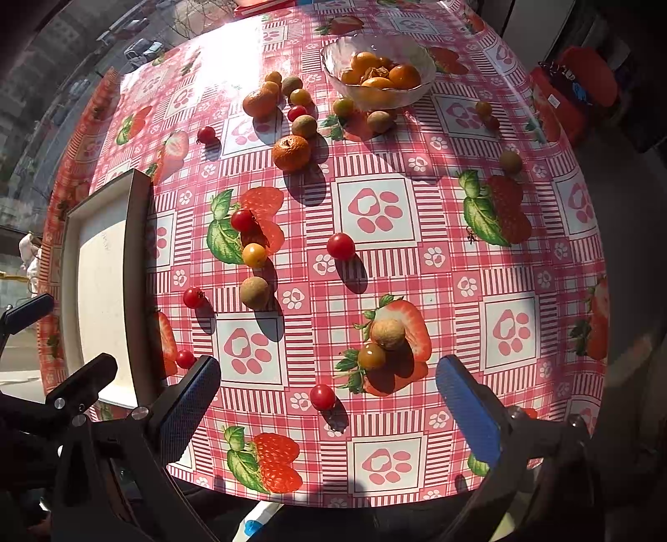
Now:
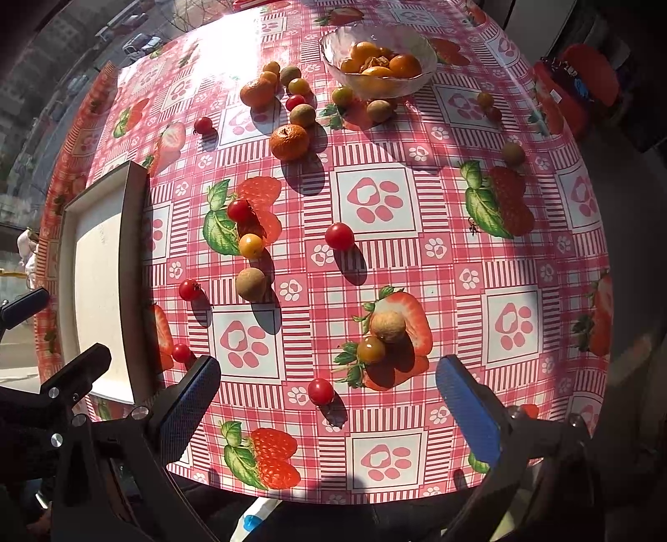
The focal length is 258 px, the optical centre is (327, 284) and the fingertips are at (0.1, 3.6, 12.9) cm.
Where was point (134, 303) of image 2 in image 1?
[138, 310]
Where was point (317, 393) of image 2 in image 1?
[318, 399]
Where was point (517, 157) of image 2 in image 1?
[515, 165]
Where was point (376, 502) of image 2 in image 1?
[377, 506]
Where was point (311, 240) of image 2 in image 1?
[313, 249]
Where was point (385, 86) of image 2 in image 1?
[385, 97]
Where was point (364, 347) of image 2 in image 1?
[365, 354]
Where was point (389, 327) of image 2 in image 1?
[390, 335]
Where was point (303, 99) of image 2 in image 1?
[305, 110]
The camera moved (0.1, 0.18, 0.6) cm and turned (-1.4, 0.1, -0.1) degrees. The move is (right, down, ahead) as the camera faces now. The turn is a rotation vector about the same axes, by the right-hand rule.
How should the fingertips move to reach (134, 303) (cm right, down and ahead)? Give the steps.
Same point in image 1: (138, 310)
Lens distortion: too large to triangulate
Estimated depth: about 22.7 cm
Right of the camera: about -21.4 cm
Down from the camera: about 2.1 cm
From the fingertips = (right, down, depth) - fingertips = (-21.4, 2.1, 22.7) - (0.1, 3.6, 12.9) = (-21.5, -1.5, 9.8) cm
Would closing now pinch that exact spot? no
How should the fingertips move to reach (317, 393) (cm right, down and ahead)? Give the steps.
Same point in image 1: (318, 399)
Lens distortion: small
With the camera's turn undone = (318, 399) rotated by (1.4, -0.1, 0.1) degrees = (317, 392)
Disparity in y = 392 - 393 = -1 px, too small to triangulate
Estimated depth: about 19.3 cm
Right of the camera: about -0.8 cm
Down from the camera: about 8.7 cm
From the fingertips = (right, down, depth) - fingertips = (-0.8, 8.7, 19.3) - (0.1, 3.6, 12.9) = (-0.9, 5.1, 6.4) cm
Would closing now pinch that exact spot? no
